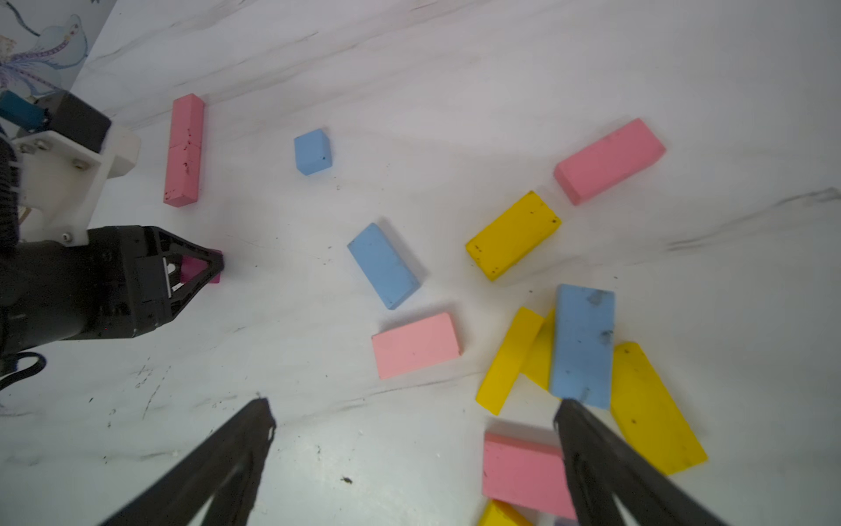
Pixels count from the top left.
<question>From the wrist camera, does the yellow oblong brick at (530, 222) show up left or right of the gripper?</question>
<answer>right</answer>
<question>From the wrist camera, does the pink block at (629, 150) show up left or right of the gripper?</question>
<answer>right</answer>
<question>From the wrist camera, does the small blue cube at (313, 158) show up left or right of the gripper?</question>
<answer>left</answer>
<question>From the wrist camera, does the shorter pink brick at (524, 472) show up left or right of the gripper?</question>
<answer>right</answer>
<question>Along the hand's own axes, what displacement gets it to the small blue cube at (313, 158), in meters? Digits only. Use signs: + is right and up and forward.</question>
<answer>-0.090, 0.040, 0.211</answer>
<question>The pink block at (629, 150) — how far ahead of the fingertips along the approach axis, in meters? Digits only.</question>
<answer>0.145</answer>
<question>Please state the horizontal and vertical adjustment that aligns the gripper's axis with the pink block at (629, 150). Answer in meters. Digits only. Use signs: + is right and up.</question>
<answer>0.147, 0.057</answer>
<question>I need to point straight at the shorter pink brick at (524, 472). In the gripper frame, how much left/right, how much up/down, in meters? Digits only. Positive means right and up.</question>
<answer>0.066, -0.098</answer>
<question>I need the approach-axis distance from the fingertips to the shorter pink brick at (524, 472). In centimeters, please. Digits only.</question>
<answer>3.9</answer>
